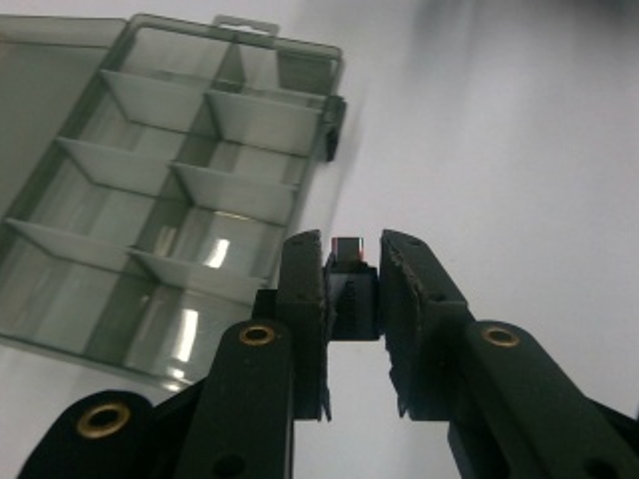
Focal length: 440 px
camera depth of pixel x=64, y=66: 11.3 in
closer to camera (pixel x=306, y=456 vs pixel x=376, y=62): Pixel x=306, y=456
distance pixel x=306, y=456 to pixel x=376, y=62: 9.8 in
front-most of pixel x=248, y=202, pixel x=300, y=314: Pixel x=300, y=314
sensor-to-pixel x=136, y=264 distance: 7.9 in
